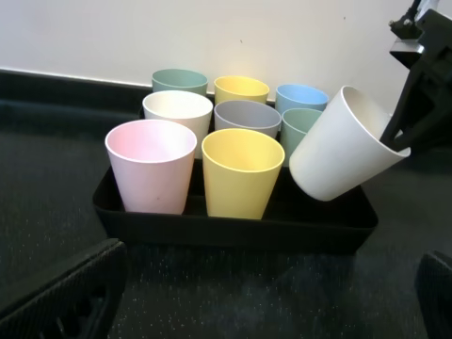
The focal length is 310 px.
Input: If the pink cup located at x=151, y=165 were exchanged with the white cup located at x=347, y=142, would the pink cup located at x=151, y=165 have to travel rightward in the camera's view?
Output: yes
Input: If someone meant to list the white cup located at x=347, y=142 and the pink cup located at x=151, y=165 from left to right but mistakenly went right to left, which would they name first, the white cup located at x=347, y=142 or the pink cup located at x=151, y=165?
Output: the white cup
